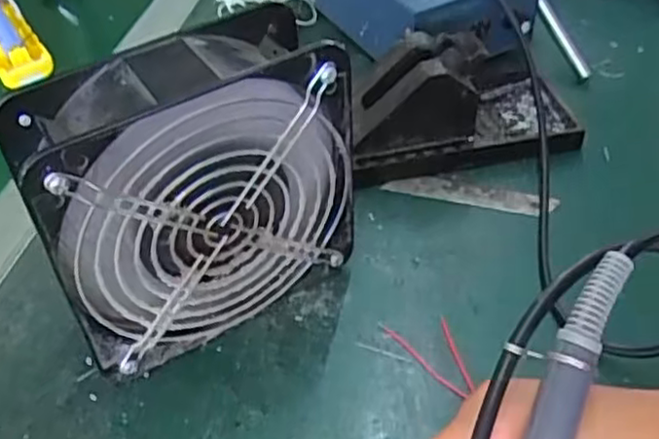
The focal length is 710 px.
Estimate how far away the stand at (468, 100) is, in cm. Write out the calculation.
Opposite edges: (354, 172), (584, 130)
Physical size ≈ 15.3 cm
Size in the image = √((584 - 354)² + (172 - 130)²) = 234 px
Depth = focal length · physical size / size in the image = 710 · 15.3 / 234 = 46.4 cm
